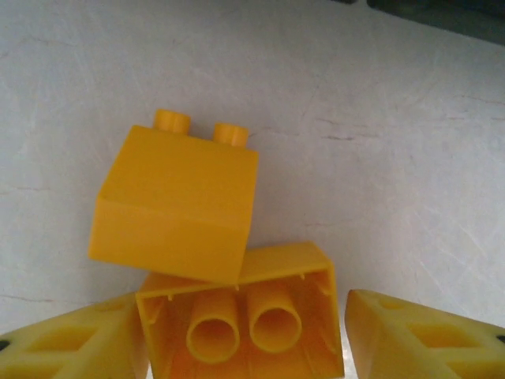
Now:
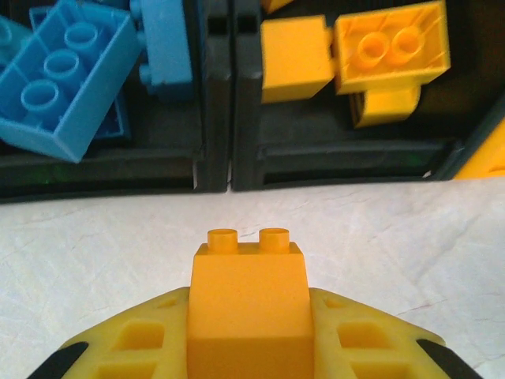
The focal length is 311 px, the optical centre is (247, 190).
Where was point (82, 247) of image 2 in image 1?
[22, 61]
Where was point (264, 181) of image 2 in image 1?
out of view
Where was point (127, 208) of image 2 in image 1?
[127, 11]
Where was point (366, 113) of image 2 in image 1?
out of view
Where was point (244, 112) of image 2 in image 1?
out of view
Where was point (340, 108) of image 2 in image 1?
out of view
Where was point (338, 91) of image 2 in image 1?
out of view
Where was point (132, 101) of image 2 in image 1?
out of view
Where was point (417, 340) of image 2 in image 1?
on the gripper
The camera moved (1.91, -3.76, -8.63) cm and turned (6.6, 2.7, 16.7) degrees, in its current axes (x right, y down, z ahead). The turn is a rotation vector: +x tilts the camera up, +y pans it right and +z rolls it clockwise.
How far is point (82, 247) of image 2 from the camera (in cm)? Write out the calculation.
In image 1: (22, 61)
Lens distortion: small
With the camera's turn undone = (22, 61) rotated by (-6.6, -2.7, -16.7) degrees = (-17, 168)
Disparity in x = -17 - 82 = -99 px
Pixels from centre = -17 - 247 = -264 px
Depth = (focal length * move right - pixels from centre * move ahead) / disparity = (311 * 1.91 - (-264) * (-8.63)) / (-99) = (594.01 - 2278.32) / (-99) = -1684.31 / (-99) = 17.0 cm
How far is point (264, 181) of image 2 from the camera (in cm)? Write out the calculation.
In image 1: out of view, so can't triangulate
Estimated depth ~ 14.9 cm
